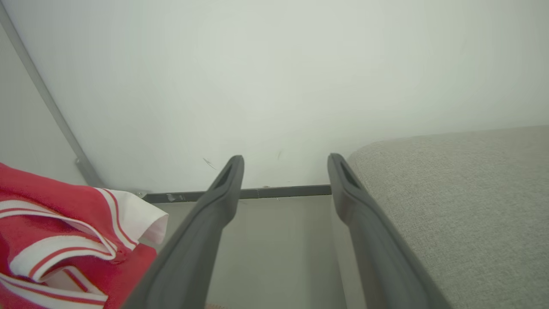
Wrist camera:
How far does the spot at pixel [58, 95] lie from the point of view of this shot?
(A) 38.9 cm
(B) 70.5 cm
(C) 21.4 cm
(D) 11.8 cm
(B) 70.5 cm
I want to know how far the spot at pixel [494, 94] is from the spot at pixel [299, 266].
(A) 320.7 cm
(B) 155.1 cm
(C) 75.1 cm
(D) 36.3 cm
(C) 75.1 cm
I'd like the distance from the camera to the spot at pixel [299, 266].
(A) 91.2 cm
(B) 59.4 cm
(C) 140.2 cm
(B) 59.4 cm
Could you check which is nearer to the camera, the spot at pixel [370, 234] or the spot at pixel [342, 143]?
(A) the spot at pixel [370, 234]
(B) the spot at pixel [342, 143]
(A) the spot at pixel [370, 234]
